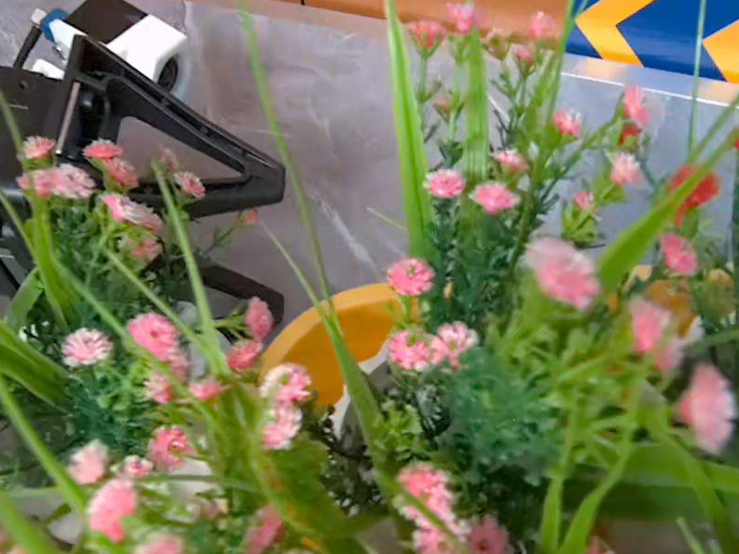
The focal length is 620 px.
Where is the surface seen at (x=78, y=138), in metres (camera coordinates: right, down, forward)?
(-0.097, -0.042, 0.235)

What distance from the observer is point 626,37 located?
42.4 centimetres

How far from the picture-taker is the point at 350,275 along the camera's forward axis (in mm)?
345

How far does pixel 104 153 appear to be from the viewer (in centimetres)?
23.1

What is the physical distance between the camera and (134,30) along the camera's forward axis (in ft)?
1.063

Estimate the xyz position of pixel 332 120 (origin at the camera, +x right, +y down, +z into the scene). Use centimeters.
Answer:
(-2.0, -8.9, 41.4)

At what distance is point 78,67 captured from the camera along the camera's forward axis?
0.242 m

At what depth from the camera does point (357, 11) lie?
50.8 cm

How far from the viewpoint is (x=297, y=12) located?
0.484m

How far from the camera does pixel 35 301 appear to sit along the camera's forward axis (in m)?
0.180

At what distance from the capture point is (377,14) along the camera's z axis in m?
0.501

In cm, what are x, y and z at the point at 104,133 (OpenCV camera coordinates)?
(-9.3, -4.6, 24.7)
